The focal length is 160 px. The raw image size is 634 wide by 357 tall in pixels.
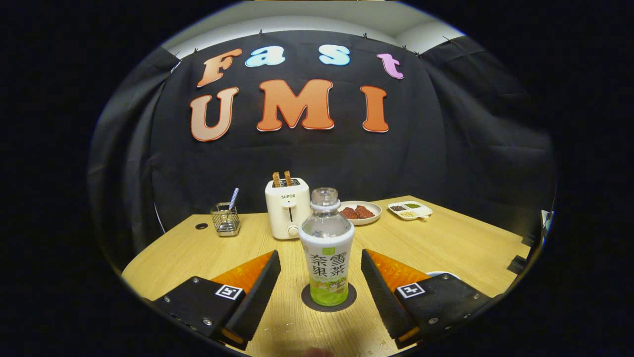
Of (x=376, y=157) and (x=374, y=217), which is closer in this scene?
(x=374, y=217)

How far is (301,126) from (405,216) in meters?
0.572

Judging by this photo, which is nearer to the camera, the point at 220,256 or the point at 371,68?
the point at 220,256

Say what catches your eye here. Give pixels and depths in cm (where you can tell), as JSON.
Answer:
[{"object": "uncapped clear plastic bottle", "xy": [326, 248]}, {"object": "wooden table", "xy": [446, 248], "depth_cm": 29.1}, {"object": "dark round coaster", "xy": [328, 308]}, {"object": "cup", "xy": [433, 273]}]

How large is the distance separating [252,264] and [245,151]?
0.622 m

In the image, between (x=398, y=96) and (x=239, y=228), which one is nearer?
(x=239, y=228)

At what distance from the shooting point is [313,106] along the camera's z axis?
0.636 meters

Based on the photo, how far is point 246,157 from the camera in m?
0.628

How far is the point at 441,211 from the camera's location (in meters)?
0.518

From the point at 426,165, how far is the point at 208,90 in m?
1.313

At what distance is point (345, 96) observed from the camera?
2.176ft

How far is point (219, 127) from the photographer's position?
581 millimetres

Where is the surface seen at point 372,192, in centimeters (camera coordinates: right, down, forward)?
(25.8, 4.1, 78.3)

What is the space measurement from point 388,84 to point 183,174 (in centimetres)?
123.5

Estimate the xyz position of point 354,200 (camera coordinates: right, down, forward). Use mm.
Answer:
(162, 83, 765)

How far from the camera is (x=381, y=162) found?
76.4cm

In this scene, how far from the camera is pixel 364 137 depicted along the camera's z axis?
2.357ft

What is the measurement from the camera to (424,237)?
36.5cm
